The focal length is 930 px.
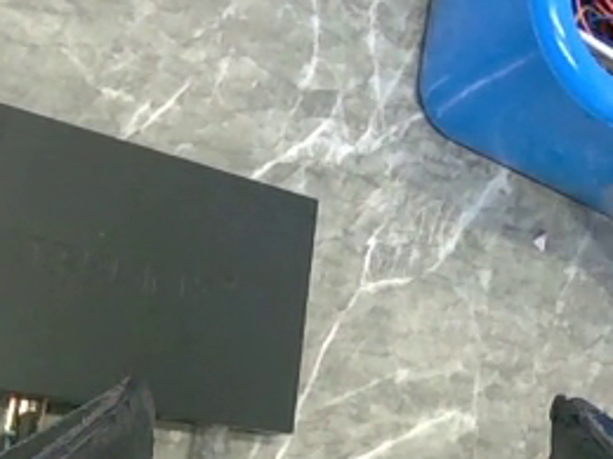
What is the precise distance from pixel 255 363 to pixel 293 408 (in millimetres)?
24

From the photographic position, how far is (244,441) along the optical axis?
1.250 feet

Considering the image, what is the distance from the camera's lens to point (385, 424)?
41.7 cm

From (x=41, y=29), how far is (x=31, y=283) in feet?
0.36

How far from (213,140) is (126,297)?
9.2 cm

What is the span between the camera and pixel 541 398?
0.47 m

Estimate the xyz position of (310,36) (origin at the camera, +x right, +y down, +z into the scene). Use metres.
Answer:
(0.003, -0.090, 0.443)

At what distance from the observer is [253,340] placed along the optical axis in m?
0.36

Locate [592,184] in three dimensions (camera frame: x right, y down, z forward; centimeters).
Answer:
(15.0, -2.3, 47.5)

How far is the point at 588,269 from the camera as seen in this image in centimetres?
50.8

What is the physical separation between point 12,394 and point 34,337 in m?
0.02

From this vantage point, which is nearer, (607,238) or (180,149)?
(180,149)

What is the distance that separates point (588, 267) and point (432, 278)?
0.11 meters

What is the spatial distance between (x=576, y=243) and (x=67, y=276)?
292 millimetres

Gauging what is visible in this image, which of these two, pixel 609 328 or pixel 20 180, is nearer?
pixel 20 180

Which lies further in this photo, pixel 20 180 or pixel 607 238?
pixel 607 238

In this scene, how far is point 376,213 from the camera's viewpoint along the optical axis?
17.34 inches

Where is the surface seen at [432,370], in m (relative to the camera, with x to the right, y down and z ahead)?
(0.061, 0.068, 0.438)

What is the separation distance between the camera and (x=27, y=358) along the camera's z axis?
1.052ft

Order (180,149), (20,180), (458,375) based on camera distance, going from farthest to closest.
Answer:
(458,375) > (180,149) > (20,180)

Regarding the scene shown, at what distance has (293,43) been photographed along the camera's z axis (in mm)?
437

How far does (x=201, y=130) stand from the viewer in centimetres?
40.2

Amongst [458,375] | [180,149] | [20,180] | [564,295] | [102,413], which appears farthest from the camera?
[564,295]
